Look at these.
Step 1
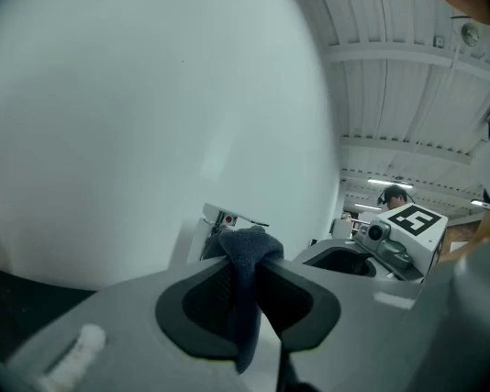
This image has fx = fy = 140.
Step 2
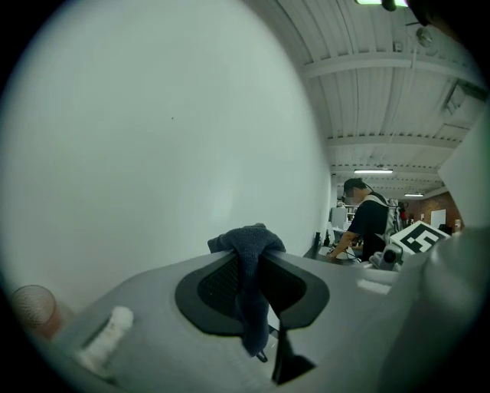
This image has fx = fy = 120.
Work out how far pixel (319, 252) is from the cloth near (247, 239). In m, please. About 1.287 metres.
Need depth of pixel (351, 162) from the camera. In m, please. About 2.849 metres.
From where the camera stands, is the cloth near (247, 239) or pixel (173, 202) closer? The cloth near (247, 239).
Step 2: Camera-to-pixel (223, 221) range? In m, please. About 0.241 metres.
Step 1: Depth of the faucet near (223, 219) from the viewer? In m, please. About 0.180 metres.
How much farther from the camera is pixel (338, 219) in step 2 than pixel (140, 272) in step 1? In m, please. 2.991 metres.
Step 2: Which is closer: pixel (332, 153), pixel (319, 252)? Pixel (319, 252).
